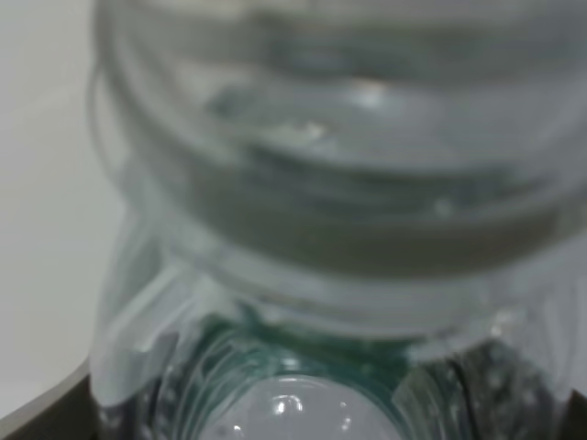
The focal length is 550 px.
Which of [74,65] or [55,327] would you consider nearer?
[74,65]

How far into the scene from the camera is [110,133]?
0.783 feet

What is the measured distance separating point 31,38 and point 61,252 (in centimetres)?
13.7

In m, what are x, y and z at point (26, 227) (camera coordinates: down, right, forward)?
(0.002, -0.116, 0.245)

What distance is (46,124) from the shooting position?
0.669 ft

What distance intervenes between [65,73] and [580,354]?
0.250 meters

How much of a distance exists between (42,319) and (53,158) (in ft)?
0.420

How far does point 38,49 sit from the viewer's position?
0.176m

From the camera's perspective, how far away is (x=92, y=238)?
29.2 centimetres

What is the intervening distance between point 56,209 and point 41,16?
4.14 inches

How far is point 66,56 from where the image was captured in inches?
7.35

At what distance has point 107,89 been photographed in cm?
21.7

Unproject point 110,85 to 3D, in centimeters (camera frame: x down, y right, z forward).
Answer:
(-5.4, -7.0, 21.7)

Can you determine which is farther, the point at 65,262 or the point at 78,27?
the point at 65,262

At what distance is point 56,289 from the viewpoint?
304 mm

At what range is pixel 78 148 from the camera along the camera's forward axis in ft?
0.752

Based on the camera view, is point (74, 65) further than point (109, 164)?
No
